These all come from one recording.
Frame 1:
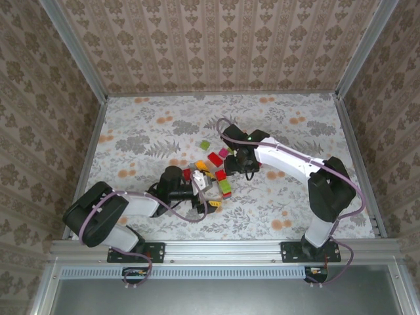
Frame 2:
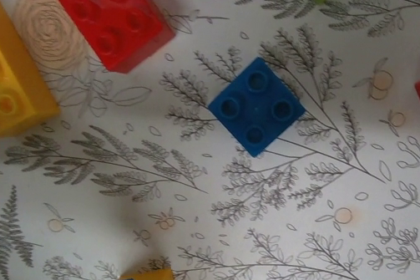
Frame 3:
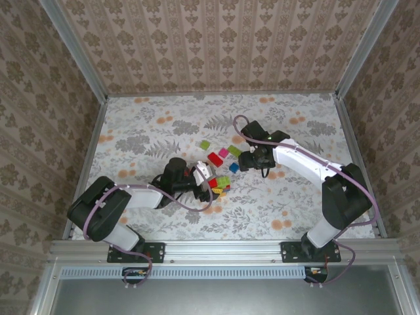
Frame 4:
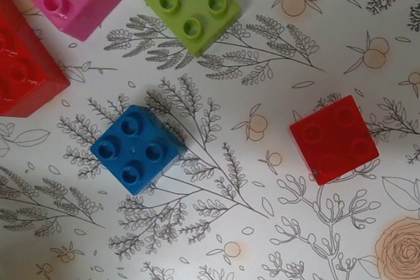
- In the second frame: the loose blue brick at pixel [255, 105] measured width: 0.031 m.
